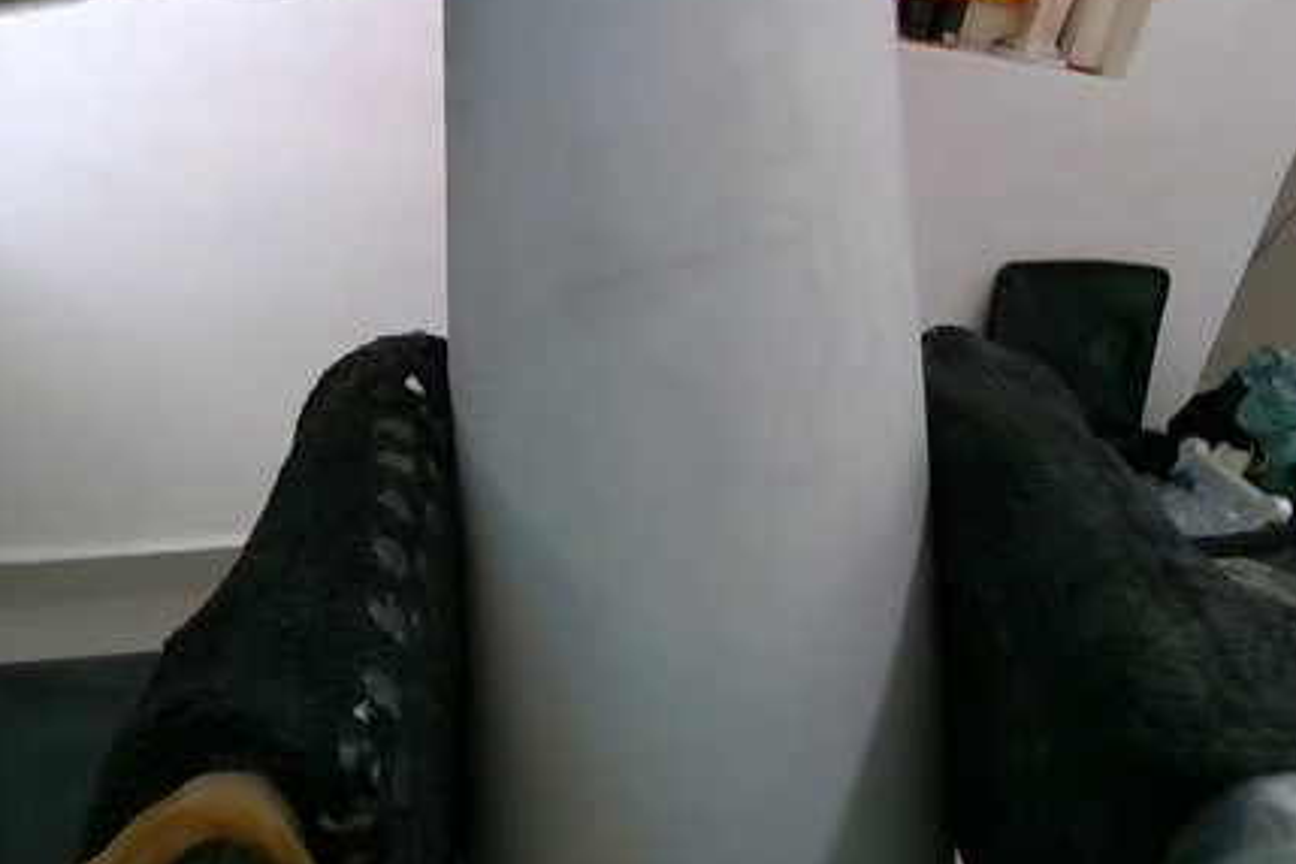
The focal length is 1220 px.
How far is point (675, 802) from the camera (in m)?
0.070
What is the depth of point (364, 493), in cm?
7.3
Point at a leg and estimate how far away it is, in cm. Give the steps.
Pixel: (678, 364)
Edges: (452, 361), (920, 352)
Apparent size = √((920 − 452)² + (361 − 352)²) = 468 px
Physical size ≈ 3.1 cm
Depth = focal length × physical size ÷ apparent size = 1220 × 3.1 ÷ 468 = 8.1 cm
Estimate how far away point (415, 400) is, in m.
0.083
